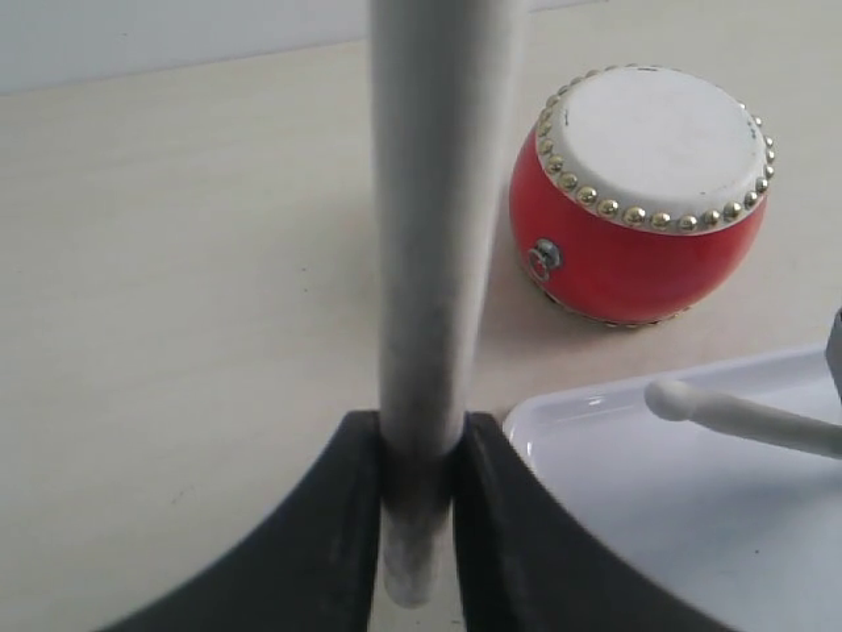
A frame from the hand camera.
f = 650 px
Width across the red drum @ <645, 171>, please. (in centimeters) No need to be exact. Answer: 14 cm
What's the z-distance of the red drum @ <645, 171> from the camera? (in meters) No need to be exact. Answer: 0.34 m
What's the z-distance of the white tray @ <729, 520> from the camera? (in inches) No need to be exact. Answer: 13 in
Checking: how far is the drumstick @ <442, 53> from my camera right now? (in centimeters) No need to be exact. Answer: 6 cm
